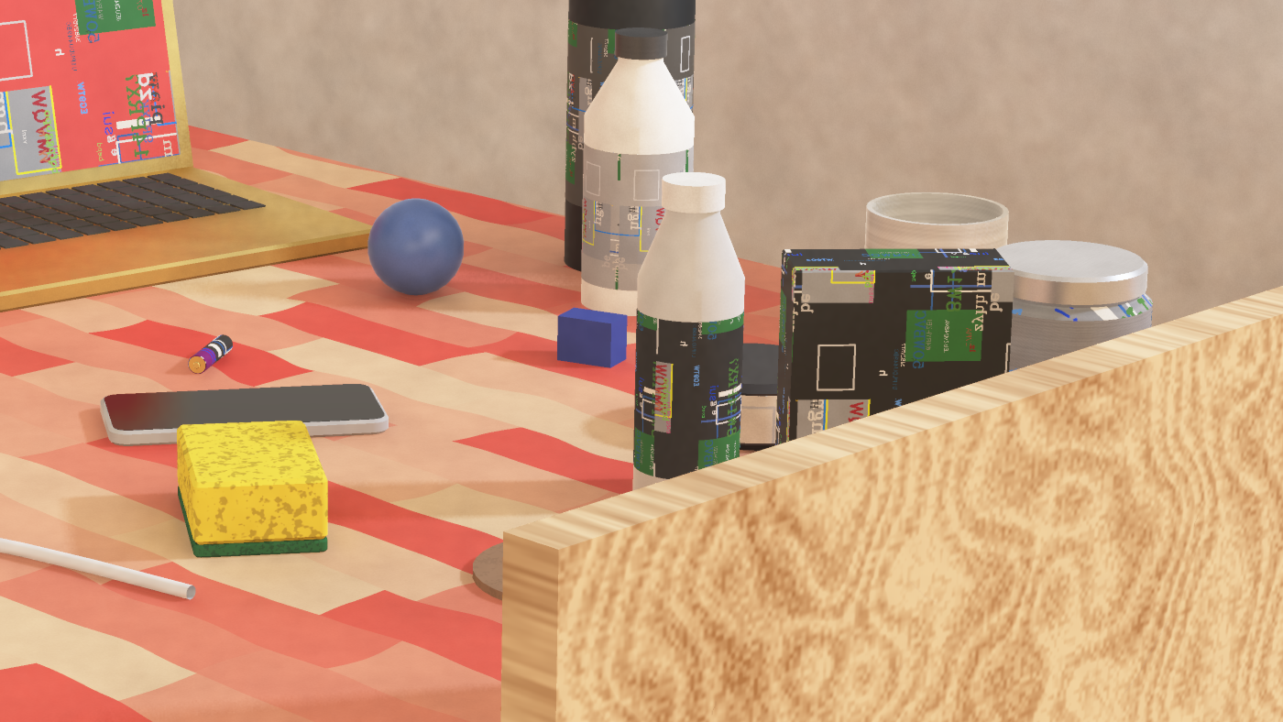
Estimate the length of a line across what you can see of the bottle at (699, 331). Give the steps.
Real size ≈ 5.1 cm
Edges: (636, 330), (742, 333)
Apparent size = √((742 − 636)² + (333 − 330)²) = 106 px
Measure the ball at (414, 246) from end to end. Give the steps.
Real size ≈ 5.5 cm
Edges: (367, 246), (463, 246)
Apparent size = 463 − 367 = 96 px
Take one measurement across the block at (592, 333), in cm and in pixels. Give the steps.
Real size ≈ 2.9 cm
Edges: (588, 364), (596, 311)
Apparent size = √((596 − 588)² + (364 − 311)²) = 54 px
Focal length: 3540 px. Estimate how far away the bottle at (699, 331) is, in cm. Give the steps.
Depth = focal length × real size / apparent size = 3540 × 5.1 / 106 = 170.3 cm
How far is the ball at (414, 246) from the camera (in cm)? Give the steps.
Depth = focal length × real size / apparent size = 3540 × 5.5 / 96 = 202.8 cm
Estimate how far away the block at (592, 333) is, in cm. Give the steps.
Depth = focal length × real size / apparent size = 3540 × 2.9 / 54 = 190.1 cm
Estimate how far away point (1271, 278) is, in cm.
218.6
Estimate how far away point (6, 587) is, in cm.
157.1
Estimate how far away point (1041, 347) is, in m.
1.69
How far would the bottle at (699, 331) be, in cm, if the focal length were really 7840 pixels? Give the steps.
Depth = focal length × real size / apparent size = 7840 × 5.1 / 106 = 377.2 cm
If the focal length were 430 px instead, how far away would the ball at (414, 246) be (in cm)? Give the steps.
Depth = focal length × real size / apparent size = 430 × 5.5 / 96 = 24.6 cm
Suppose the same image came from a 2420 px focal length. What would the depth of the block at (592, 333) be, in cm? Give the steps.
Depth = focal length × real size / apparent size = 2420 × 2.9 / 54 = 130.0 cm
